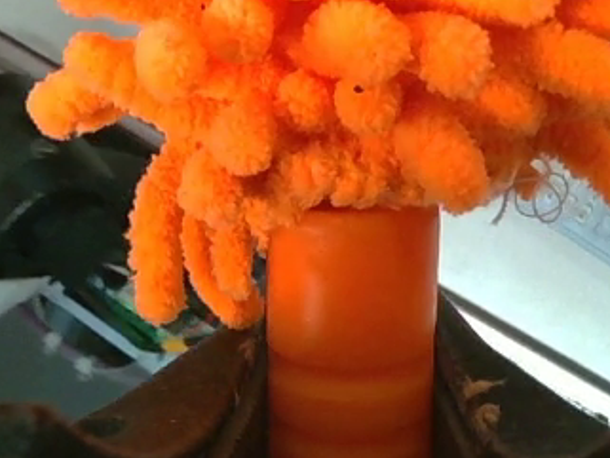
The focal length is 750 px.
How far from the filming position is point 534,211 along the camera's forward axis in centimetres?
35.9

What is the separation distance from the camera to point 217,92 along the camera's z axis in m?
0.092

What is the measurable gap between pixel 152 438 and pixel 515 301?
31.9 cm

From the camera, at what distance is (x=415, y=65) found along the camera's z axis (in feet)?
0.290

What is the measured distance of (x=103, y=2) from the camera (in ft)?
0.293

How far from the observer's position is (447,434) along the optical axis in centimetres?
9.8

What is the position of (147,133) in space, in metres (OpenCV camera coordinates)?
(-0.093, -0.056, 0.452)

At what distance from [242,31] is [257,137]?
0.012m

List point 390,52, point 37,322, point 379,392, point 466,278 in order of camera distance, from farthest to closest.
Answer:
point 37,322
point 466,278
point 379,392
point 390,52

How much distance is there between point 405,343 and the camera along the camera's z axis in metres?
0.106

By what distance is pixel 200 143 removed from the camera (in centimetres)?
9.7

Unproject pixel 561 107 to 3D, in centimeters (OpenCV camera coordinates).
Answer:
(3.5, -1.7, 10.0)

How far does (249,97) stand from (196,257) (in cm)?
2.7

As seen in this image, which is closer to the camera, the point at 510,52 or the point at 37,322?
the point at 510,52

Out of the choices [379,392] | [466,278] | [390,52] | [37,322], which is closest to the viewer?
[390,52]

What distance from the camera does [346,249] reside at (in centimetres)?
10.2

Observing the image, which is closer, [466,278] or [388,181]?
[388,181]

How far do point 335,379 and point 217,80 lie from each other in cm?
4.4

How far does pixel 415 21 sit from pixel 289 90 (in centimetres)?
1.7

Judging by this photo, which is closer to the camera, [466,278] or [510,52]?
[510,52]

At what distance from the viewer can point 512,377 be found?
99 millimetres

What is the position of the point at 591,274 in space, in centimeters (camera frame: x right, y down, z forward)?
(14.0, 2.2, 35.8)
